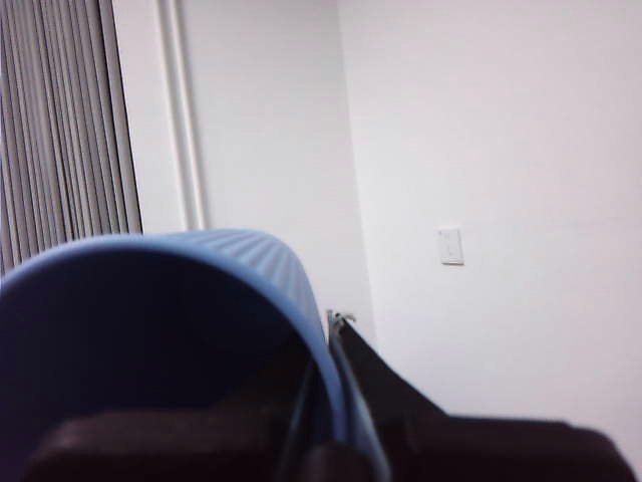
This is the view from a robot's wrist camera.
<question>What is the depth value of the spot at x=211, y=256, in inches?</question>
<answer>3.8 in</answer>
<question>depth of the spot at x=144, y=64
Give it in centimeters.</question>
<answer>127.3 cm</answer>
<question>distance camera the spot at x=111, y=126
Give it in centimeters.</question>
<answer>133.3 cm</answer>
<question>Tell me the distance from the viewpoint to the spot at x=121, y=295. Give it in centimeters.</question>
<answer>15.3 cm</answer>
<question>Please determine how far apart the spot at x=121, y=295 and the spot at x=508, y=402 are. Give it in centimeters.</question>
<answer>114.2 cm</answer>
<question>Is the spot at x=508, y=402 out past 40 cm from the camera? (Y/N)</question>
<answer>Y</answer>
